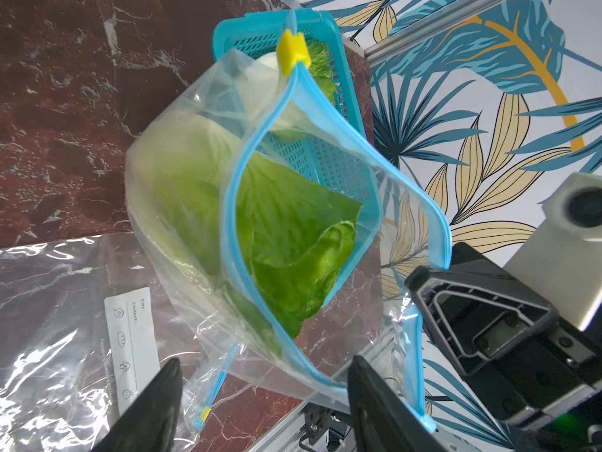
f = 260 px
How far forward along the approach axis does the teal basket @ <252, 33> sit relative to the gripper's fingertips? [inches] A rough figure will do. approx. 12 inches
